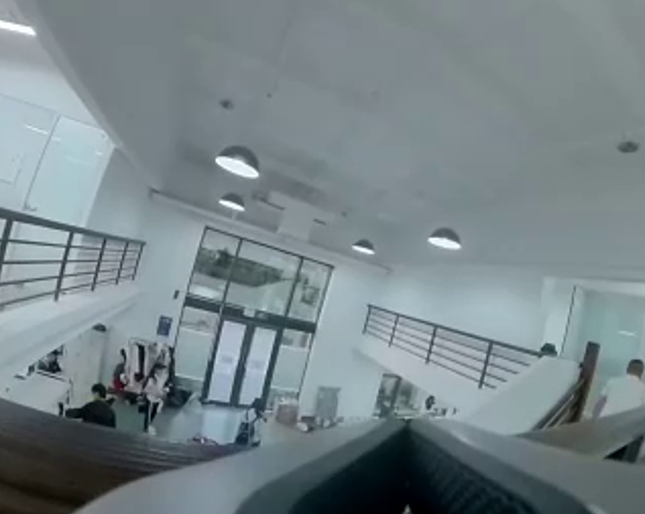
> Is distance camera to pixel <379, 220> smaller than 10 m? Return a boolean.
True
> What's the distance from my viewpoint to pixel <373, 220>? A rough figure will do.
6.9 m
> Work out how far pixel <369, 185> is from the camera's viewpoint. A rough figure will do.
5.3 m
